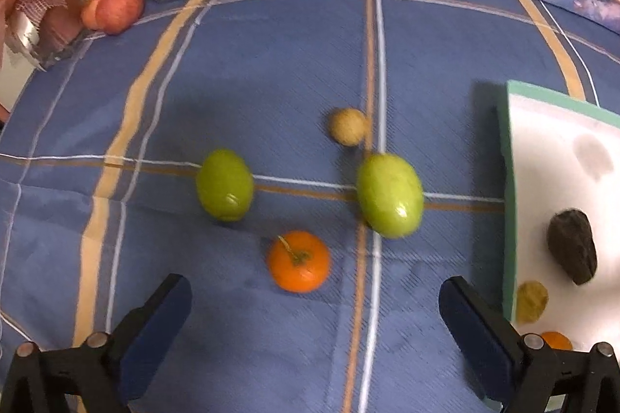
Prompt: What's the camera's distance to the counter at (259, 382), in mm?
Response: 159 mm, roughly.

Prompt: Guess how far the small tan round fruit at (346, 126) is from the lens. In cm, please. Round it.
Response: 20 cm.

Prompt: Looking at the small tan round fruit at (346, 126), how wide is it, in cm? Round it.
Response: 3 cm or so.

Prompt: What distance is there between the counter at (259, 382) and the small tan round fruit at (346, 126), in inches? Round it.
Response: Best guess: 7 in.

